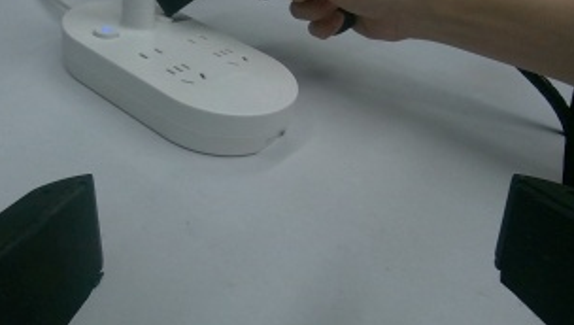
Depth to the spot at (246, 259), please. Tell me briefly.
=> From the viewpoint of this photo, the spot at (246, 259) is 18.9 cm away.
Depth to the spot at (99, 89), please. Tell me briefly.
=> From the viewpoint of this photo, the spot at (99, 89) is 25.4 cm away.
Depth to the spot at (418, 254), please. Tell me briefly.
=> From the viewpoint of this photo, the spot at (418, 254) is 22.1 cm away.
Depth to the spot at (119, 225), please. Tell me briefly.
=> From the viewpoint of this photo, the spot at (119, 225) is 18.5 cm away.
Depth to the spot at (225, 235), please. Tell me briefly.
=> From the viewpoint of this photo, the spot at (225, 235) is 19.7 cm away.
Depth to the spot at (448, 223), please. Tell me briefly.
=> From the viewpoint of this photo, the spot at (448, 223) is 24.7 cm away.
